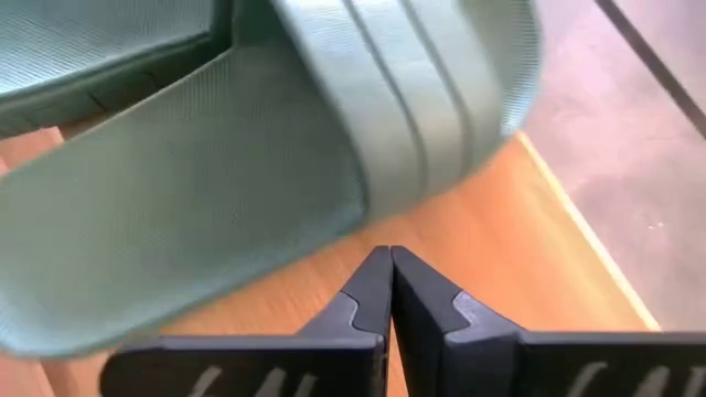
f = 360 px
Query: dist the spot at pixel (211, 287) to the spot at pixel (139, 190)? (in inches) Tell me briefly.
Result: It comes to 2.1 inches.
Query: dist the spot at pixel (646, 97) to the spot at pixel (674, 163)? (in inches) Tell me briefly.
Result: It comes to 11.2 inches.
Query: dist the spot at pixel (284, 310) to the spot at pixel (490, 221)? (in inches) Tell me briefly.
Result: It comes to 4.1 inches.
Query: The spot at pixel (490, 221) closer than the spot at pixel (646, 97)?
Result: yes
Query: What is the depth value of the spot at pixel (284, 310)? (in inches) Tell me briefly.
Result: Depth: 6.2 inches.
